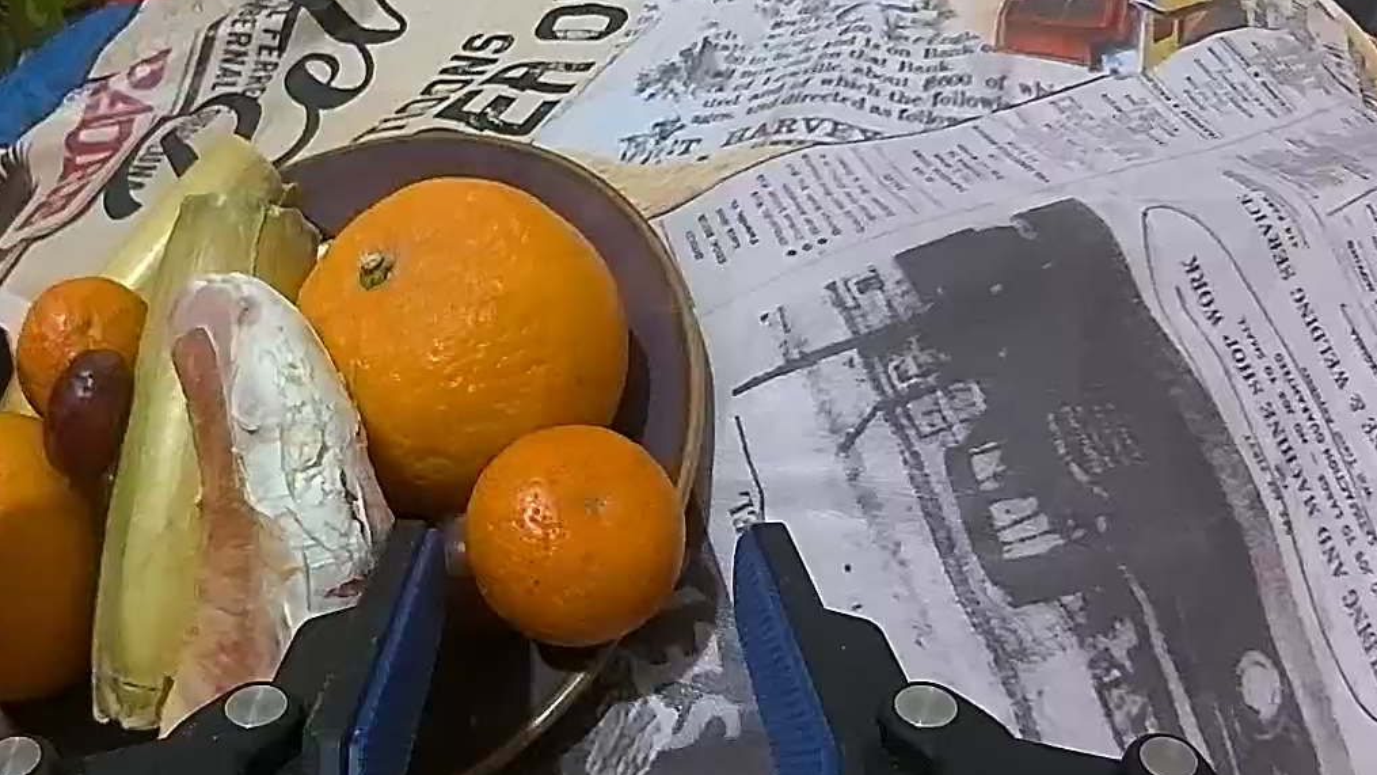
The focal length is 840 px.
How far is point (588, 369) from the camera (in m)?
0.144
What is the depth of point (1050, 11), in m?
0.251
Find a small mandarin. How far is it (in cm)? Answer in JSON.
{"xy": [577, 535], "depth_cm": 11.8}
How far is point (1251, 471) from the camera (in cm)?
13.1
